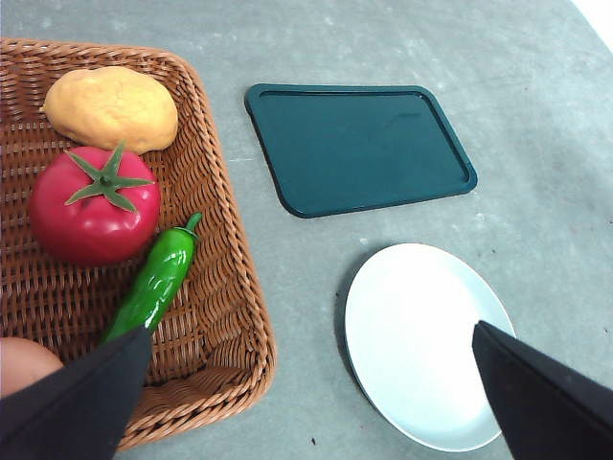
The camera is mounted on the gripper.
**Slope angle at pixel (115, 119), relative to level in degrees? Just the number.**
50

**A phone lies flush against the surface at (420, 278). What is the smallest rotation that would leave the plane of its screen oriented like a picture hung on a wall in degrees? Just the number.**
87

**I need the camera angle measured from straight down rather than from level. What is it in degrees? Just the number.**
36

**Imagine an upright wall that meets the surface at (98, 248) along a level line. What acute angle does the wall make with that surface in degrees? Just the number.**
26

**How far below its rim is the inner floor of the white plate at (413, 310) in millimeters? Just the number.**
14

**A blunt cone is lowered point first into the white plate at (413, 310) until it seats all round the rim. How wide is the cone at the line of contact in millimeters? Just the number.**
174

